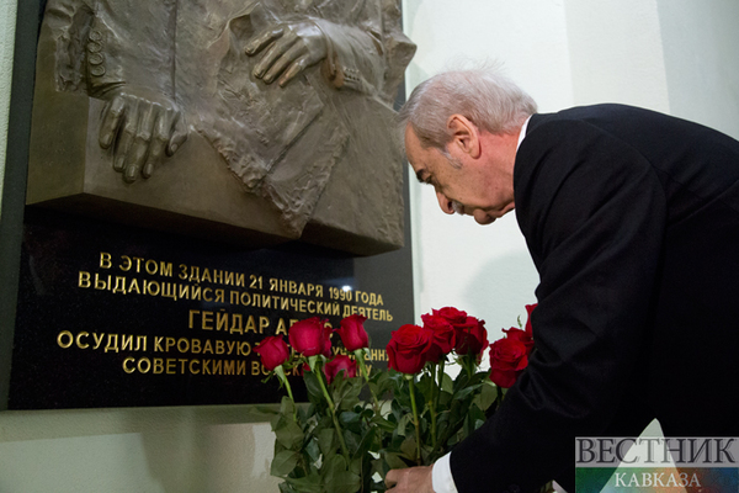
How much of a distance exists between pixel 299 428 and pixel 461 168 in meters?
0.61

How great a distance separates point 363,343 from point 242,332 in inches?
22.2

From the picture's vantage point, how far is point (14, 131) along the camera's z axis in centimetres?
151

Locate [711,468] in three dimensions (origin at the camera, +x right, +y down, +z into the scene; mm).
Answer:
(594, 386, 1167)

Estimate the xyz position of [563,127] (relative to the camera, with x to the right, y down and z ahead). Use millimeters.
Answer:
(319, -195, 1103)

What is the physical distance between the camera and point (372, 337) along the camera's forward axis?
227cm

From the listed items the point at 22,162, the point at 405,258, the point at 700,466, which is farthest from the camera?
the point at 405,258

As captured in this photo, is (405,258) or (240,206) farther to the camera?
(405,258)

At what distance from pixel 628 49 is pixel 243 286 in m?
1.84

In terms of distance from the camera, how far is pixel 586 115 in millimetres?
1141

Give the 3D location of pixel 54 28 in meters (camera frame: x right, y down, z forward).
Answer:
(-0.74, -0.51, 1.57)

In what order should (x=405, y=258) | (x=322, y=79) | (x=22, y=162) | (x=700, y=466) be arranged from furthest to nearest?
1. (x=405, y=258)
2. (x=322, y=79)
3. (x=22, y=162)
4. (x=700, y=466)

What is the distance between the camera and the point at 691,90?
2652mm

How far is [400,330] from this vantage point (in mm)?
1222

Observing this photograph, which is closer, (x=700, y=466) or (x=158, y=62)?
(x=700, y=466)

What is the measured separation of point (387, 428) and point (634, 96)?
190 cm

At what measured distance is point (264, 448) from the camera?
1.92 metres

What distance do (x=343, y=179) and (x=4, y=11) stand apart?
98 cm

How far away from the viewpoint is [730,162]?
1.10 m

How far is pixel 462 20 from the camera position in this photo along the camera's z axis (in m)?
3.05

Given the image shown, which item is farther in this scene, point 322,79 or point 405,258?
point 405,258

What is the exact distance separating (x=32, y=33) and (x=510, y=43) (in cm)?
204

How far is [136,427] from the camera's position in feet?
5.39
